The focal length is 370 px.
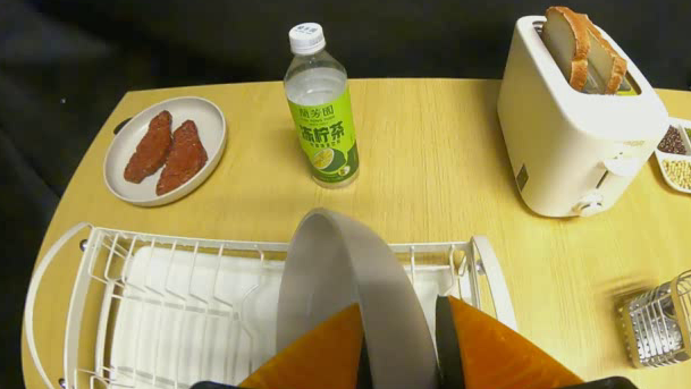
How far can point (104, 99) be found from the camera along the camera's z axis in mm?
634

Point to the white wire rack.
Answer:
[167,311]

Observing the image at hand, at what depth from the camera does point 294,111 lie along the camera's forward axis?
13.01 inches

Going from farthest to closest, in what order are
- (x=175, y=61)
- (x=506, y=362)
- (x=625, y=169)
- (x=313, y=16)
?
(x=175, y=61) → (x=313, y=16) → (x=625, y=169) → (x=506, y=362)

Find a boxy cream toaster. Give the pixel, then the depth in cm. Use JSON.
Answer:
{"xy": [575, 128], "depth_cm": 25.7}

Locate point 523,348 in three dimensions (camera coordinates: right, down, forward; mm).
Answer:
(51, 56, 96)

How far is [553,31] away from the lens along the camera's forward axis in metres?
0.295

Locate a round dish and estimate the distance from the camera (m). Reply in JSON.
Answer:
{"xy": [165, 149], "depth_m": 0.462}

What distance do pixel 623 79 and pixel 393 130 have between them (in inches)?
11.64

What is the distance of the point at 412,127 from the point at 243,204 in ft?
0.806

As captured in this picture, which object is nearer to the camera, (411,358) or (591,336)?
(411,358)

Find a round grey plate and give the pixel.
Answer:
(347, 286)

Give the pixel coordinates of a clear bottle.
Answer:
[321,111]

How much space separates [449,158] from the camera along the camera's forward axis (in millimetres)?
444

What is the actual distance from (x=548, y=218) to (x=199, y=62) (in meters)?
0.596

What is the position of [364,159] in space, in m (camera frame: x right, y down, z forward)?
(0.023, -0.049, 0.456)

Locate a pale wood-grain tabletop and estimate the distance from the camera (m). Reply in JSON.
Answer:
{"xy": [462, 150], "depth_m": 0.449}

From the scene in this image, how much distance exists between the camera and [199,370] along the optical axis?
0.312 meters

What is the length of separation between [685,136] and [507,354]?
0.564 m

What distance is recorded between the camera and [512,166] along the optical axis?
41.1cm

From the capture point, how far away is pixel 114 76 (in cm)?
59.0

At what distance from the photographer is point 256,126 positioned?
0.510 m

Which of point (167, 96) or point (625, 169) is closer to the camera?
point (625, 169)
